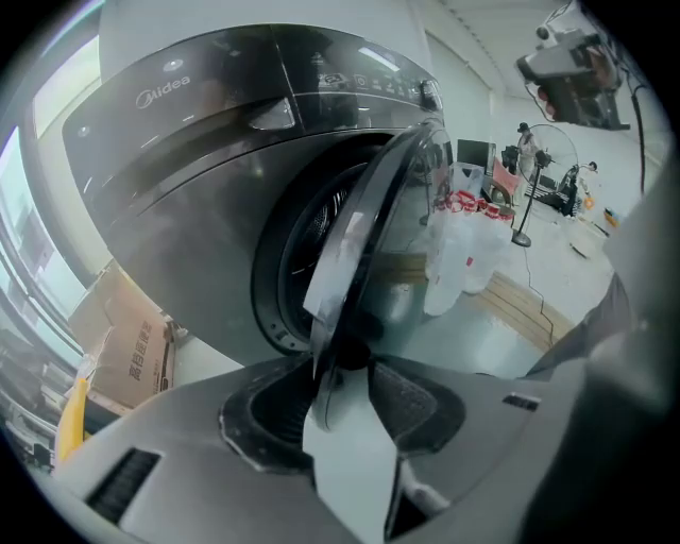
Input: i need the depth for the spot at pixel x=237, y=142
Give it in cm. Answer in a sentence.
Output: From where the picture was taken, the spot at pixel x=237, y=142 is about 9.7 centimeters away.
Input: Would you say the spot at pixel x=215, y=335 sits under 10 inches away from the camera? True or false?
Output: true
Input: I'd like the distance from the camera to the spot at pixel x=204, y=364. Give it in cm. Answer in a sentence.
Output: Seen from the camera, the spot at pixel x=204, y=364 lies at a depth of 70.6 centimeters.
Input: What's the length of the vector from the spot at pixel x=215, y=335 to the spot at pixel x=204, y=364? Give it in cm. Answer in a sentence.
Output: A string stretched from the spot at pixel x=215, y=335 to the spot at pixel x=204, y=364 would measure 95.0 centimeters.
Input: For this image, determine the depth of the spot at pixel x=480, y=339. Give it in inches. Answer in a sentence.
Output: The z-distance from the camera to the spot at pixel x=480, y=339 is 23.3 inches.
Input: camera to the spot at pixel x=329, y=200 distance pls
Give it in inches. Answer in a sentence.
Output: Measured from the camera, the spot at pixel x=329, y=200 is 7.8 inches away.
